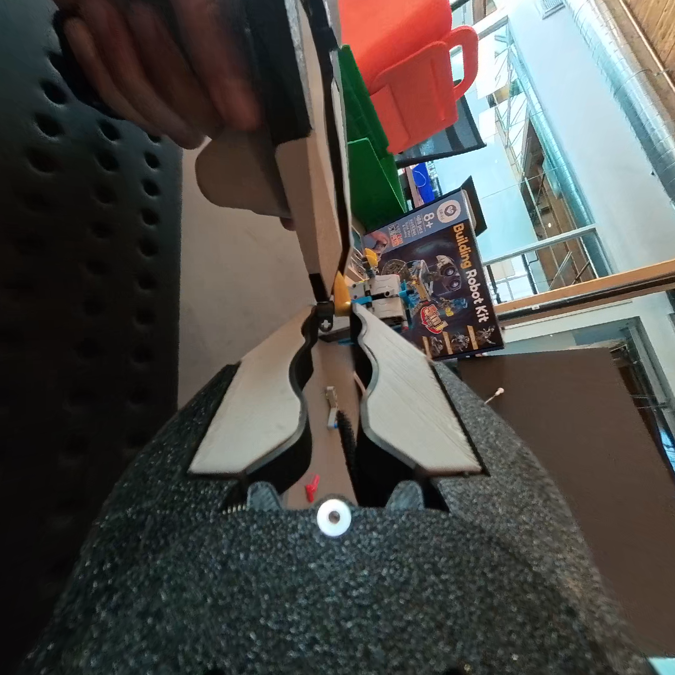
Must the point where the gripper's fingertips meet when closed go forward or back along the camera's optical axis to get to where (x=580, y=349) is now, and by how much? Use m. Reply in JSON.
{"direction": "forward", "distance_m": 0.404}

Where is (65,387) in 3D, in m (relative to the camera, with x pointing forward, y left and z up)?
(0.121, 0.117, -0.022)

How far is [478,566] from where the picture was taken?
45 millimetres

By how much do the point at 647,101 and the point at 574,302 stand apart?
2.782 m

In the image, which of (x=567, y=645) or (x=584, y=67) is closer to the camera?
(x=567, y=645)

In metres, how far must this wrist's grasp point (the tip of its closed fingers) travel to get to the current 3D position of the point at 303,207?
0.056

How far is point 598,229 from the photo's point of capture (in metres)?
3.311

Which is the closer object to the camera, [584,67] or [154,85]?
[154,85]

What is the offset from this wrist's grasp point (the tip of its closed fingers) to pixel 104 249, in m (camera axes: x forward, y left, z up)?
(-0.005, 0.121, 0.031)

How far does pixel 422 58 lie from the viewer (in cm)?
54.1

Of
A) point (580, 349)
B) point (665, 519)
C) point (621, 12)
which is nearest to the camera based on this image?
point (665, 519)

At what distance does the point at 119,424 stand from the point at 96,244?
0.300 ft

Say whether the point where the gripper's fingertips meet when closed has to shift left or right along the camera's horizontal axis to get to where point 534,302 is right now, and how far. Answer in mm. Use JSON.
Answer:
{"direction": "right", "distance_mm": 1637}

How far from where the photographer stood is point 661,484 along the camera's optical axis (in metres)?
0.454

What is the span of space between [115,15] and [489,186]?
4.993 meters

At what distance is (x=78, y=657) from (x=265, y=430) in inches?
1.67

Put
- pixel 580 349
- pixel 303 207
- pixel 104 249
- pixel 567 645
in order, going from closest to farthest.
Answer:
pixel 567 645 → pixel 303 207 → pixel 104 249 → pixel 580 349

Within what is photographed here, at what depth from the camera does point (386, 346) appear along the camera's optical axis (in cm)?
10.3

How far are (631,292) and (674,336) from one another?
2.599m

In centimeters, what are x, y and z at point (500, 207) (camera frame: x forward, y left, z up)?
(395.4, -227.0, 180.9)

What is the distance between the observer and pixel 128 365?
0.476ft

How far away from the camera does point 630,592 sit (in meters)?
0.406

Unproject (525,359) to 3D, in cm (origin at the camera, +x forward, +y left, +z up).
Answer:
(56.2, -37.3, -4.3)

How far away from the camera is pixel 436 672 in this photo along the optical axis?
0.120ft

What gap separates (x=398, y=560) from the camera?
4.6 centimetres

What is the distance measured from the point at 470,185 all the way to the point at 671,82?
11.284 ft

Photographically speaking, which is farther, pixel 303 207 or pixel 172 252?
pixel 172 252
